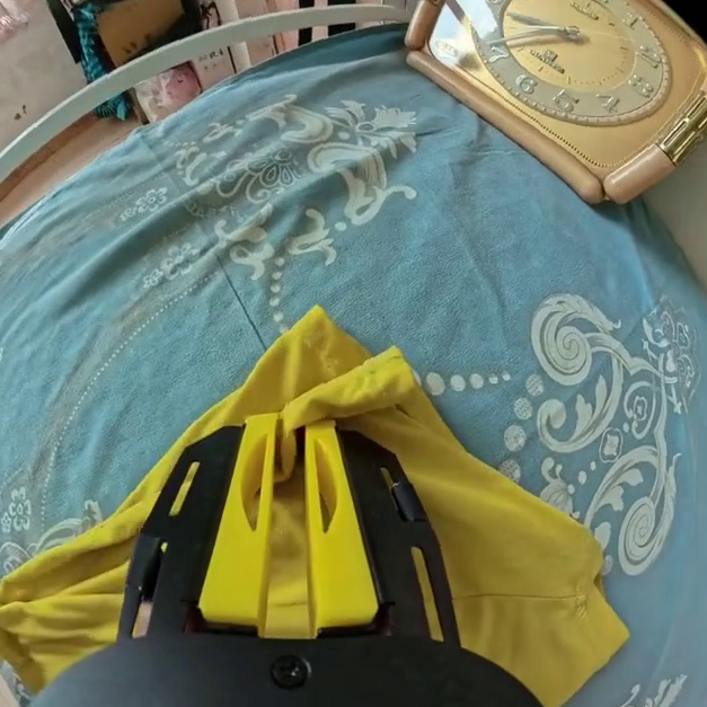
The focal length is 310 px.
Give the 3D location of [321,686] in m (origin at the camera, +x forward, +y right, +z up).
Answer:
(0.032, -0.002, -0.052)

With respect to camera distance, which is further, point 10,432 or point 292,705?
point 10,432

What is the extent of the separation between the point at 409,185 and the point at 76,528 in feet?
1.589

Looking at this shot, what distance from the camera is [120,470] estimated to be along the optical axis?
0.209 m

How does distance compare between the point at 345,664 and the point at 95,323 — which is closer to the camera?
the point at 345,664

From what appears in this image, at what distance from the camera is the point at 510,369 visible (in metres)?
0.263

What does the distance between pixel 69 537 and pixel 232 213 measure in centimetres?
36.6

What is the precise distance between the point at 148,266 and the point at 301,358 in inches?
8.02

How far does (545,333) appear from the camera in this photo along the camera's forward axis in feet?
0.910

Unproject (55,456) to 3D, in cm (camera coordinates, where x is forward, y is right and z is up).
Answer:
(20.4, -28.8, -8.5)

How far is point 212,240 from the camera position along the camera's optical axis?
29.2 cm

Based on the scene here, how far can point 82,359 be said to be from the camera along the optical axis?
0.242 meters

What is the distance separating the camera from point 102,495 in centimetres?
19.8

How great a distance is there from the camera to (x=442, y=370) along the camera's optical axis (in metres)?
0.258

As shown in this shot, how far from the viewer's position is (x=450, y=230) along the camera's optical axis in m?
0.310

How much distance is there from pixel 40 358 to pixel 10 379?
0.059 metres

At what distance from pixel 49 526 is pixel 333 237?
40.2 cm

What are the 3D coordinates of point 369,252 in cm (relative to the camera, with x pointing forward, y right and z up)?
(29.4, 1.6, 9.5)

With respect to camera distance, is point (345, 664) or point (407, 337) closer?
point (345, 664)

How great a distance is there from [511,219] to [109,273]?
1.436ft

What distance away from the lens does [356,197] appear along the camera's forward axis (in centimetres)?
31.8
